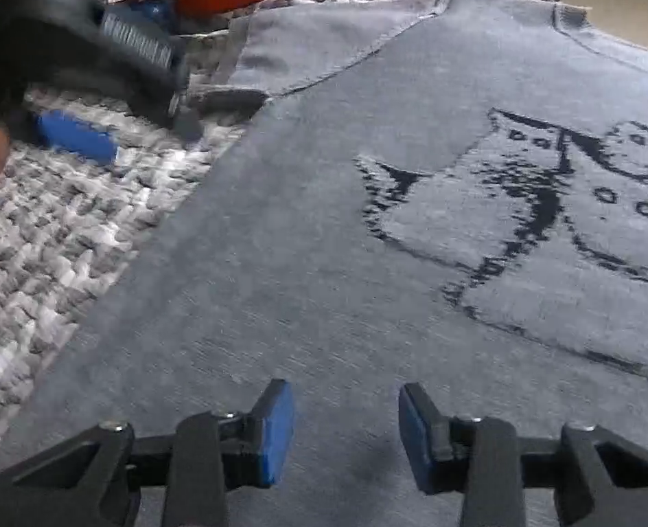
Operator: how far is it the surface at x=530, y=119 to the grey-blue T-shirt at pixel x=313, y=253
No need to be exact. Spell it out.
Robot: fifteen centimetres
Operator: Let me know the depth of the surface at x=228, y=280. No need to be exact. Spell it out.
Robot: twenty-three centimetres
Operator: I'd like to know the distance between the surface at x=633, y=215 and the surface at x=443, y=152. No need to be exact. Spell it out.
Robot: eleven centimetres
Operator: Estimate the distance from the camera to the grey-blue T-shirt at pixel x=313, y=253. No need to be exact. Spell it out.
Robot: twenty-three centimetres
